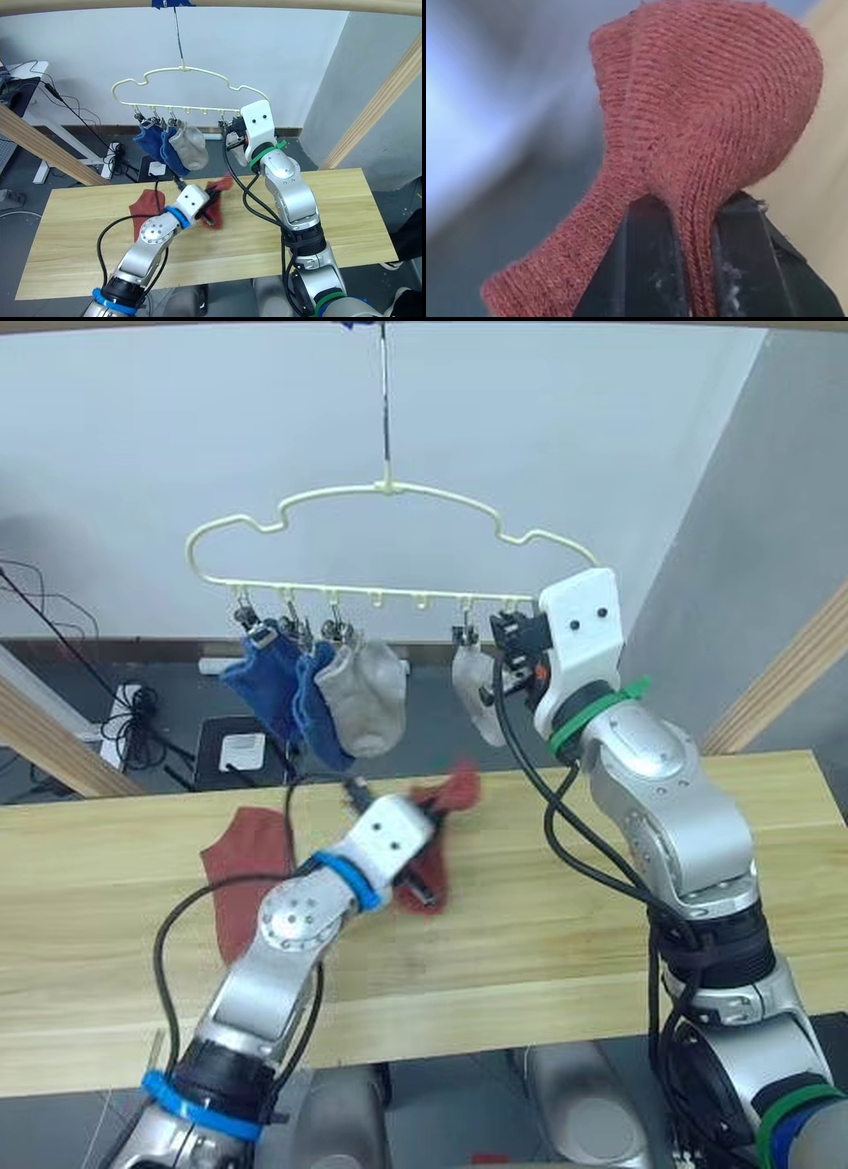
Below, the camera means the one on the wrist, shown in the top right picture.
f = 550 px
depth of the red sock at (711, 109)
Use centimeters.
9.9 centimeters

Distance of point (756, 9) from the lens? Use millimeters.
107 millimeters

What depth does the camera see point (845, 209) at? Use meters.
0.222 meters

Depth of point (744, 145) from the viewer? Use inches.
3.7 inches

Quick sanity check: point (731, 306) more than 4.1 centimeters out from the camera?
yes

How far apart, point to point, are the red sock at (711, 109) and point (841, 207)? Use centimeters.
14.6 centimeters

